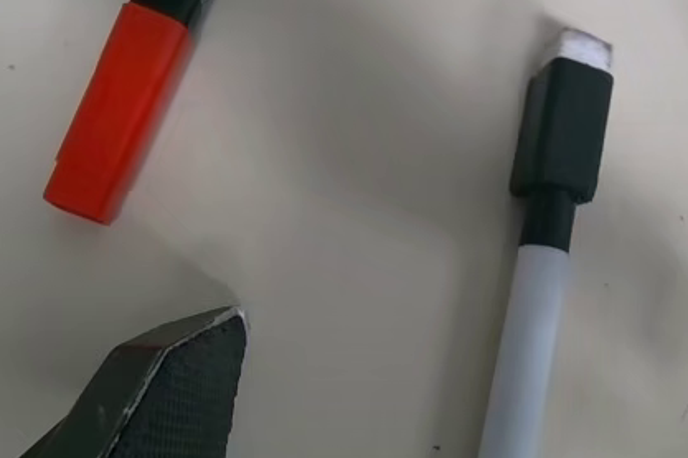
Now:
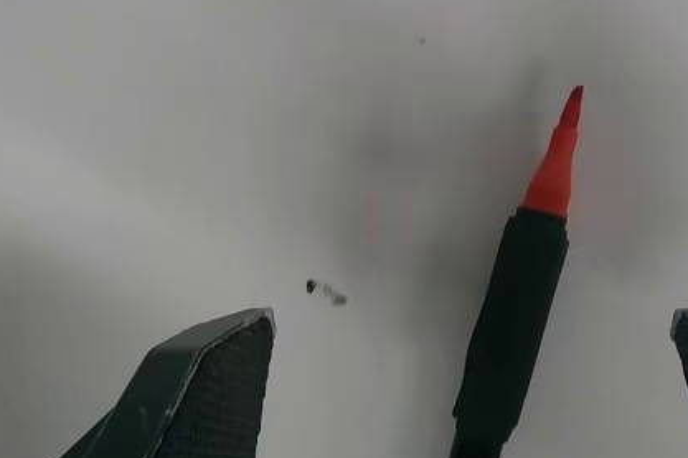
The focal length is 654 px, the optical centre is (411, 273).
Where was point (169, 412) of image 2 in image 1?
on the gripper
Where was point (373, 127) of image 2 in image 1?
out of view
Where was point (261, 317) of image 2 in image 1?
on the gripper
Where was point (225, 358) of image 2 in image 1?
on the gripper
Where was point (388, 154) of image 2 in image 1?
out of view
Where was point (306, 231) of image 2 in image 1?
out of view
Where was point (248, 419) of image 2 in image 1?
on the gripper
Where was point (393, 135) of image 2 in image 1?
out of view
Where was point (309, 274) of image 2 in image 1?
out of view
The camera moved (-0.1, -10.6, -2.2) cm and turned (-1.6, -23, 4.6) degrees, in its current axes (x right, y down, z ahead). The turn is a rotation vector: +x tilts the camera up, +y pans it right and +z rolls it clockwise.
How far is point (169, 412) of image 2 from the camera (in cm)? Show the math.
Same point in image 1: it moves with the camera, so can't triangulate
Depth by eye ≈ 6.7 cm
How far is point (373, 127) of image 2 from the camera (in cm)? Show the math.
Same point in image 1: out of view, so can't triangulate
Depth by eye ≈ 14.2 cm
